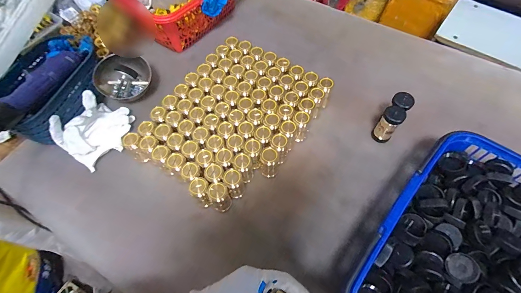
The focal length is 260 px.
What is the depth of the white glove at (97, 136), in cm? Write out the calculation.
Endpoints: (68, 153), (127, 108)
Physical span ≈ 14.6 cm
Span in the image = √((127 - 68)² + (153 - 108)²) = 74 px
Distance = focal length · physical span / span in the image = 260 · 14.6 / 74 = 51.3 cm
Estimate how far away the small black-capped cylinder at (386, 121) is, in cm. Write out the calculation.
Endpoints: (400, 107), (375, 140)
Physical span ≈ 7.7 cm
Span in the image = √((400 - 375)² + (140 - 107)²) = 41 px
Distance = focal length · physical span / span in the image = 260 · 7.7 / 41 = 48.8 cm
